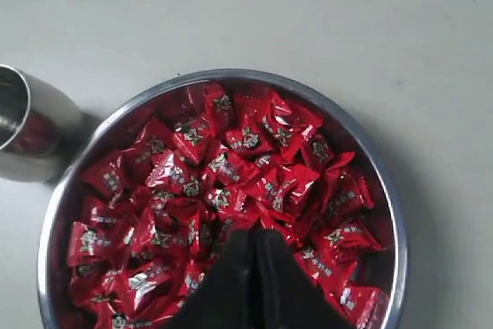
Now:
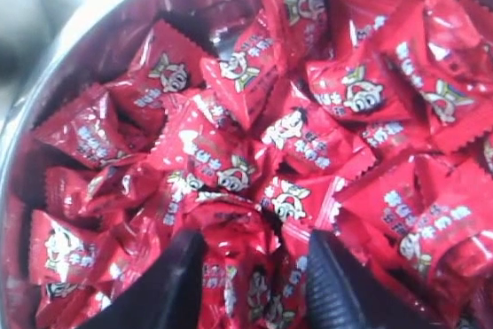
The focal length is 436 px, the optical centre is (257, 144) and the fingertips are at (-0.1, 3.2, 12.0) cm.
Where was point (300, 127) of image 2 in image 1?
[224, 161]
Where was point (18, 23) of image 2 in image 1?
[72, 124]
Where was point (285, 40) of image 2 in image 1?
[215, 121]
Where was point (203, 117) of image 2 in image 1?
[176, 158]
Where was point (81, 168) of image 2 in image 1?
[102, 197]
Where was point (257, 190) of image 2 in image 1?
[203, 196]
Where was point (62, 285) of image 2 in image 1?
[86, 267]
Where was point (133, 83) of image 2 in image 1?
[136, 149]
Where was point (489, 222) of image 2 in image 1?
[302, 179]
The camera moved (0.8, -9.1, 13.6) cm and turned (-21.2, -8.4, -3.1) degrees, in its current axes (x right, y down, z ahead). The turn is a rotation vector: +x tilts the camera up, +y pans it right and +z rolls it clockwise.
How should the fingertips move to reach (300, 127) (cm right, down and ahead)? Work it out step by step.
Same point in image 1: (224, 161)
Lens distortion: small
With the camera's turn undone = (224, 161) rotated by (21.2, 8.4, 3.1) degrees = (292, -6)
Disparity in y = -6 − 127 = -133 px
Pixels from centre = -6 − 144 = -150 px
Depth = (focal length × move down − pixels from centre × move ahead) / disparity = (436 × (-9.1) − (-150) × 13.6) / (-133) = (-3967.6 − (-2040)) / (-133) = -1927.6 / (-133) = 14.5 cm
Right of the camera = (x − centre x) × depth / focal length = (300 − 257) × 14.5 / 436 = 1.4 cm
Down from the camera = (y − centre y) × depth / focal length = (127 − 144) × 14.5 / 436 = -0.6 cm
From the fingertips = (right, down, depth) − fingertips = (1.4, -0.6, 14.5) − (-0.1, 3.2, 12.0) = (1.5, -3.8, 2.5) cm
Between the fingers? no
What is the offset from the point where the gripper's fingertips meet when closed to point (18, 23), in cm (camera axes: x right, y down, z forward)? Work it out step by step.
Same point in image 1: (72, 124)
Lens distortion: small
With the camera's turn undone = (72, 124) rotated by (21.2, 8.4, 3.1) degrees = (137, -52)
Disparity in x = 137 − 18 = 119 px
Pixels from centre = 137 − 257 = -120 px
Depth = (focal length × move right − pixels from centre × move ahead) / disparity = (436 × 0.8 − (-120) × 13.6) / 119 = (348.8 − (-1632)) / 119 = 1980.8 / 119 = 16.6 cm
Right of the camera = (x − centre x) × depth / focal length = (18 − 257) × 16.6 / 436 = -9.1 cm
Down from the camera = (y − centre y) × depth / focal length = (23 − 144) × 16.6 / 436 = -4.6 cm
From the fingertips = (right, down, depth) − fingertips = (-9.1, -4.6, 16.6) − (-0.1, 3.2, 12.0) = (-9.0, -7.8, 4.6) cm
Between the fingers? no
